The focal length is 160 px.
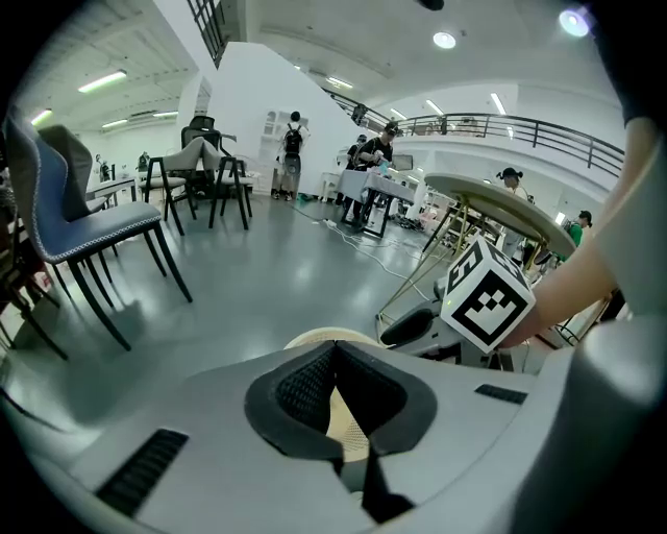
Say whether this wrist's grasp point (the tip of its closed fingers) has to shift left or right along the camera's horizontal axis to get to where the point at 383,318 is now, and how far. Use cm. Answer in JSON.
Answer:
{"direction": "right", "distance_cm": 27.2}

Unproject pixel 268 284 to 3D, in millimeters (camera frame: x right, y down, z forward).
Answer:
(-367, 119, 855)

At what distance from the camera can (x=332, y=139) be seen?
3.487 m

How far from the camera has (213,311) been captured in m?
0.596

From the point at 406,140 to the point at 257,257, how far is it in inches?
243.50

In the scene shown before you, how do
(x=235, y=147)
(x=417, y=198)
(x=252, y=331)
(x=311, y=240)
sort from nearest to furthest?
(x=252, y=331) < (x=311, y=240) < (x=235, y=147) < (x=417, y=198)

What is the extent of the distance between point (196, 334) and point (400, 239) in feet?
9.000

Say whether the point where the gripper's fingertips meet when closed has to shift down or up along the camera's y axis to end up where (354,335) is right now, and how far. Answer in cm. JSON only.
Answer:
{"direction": "down", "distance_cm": 13.0}

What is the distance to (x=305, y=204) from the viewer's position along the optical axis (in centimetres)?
308.1

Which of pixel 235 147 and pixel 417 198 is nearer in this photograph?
pixel 235 147

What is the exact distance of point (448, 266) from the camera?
2006 millimetres

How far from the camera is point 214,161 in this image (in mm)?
982

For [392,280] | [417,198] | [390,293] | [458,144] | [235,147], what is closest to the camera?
[390,293]

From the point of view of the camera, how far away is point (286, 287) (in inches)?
34.41

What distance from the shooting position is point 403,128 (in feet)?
15.180

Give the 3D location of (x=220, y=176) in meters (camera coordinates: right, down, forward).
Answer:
(-0.937, -0.723, 1.055)

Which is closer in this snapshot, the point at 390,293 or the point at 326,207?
the point at 390,293

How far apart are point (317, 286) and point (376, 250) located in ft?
3.389

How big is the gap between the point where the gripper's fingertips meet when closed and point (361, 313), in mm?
772

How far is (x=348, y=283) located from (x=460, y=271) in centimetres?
93.5

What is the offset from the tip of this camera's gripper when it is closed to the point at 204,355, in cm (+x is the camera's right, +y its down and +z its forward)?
(-47.2, 28.0, 32.0)

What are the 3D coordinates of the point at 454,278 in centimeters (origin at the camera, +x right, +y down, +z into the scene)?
(12.7, 1.6, 14.0)

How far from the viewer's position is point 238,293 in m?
0.733

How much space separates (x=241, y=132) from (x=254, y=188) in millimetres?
1337

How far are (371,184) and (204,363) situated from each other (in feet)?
6.237

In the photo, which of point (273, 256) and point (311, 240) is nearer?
point (273, 256)

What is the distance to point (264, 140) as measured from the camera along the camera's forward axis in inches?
111.89
